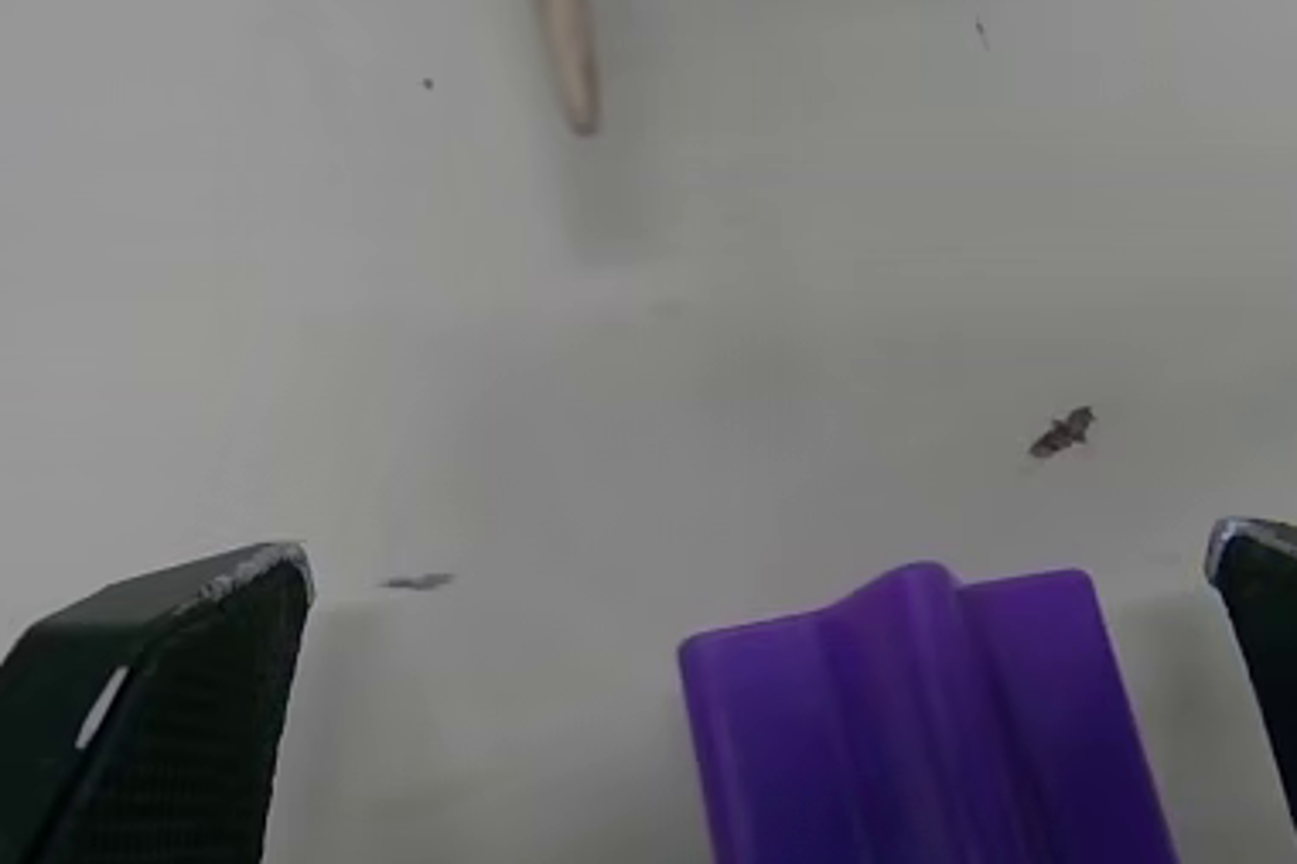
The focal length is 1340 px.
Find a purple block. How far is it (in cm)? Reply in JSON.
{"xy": [933, 787], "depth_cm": 8.6}
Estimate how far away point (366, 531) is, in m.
0.115
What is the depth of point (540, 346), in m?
0.121
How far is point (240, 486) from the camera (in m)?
0.116
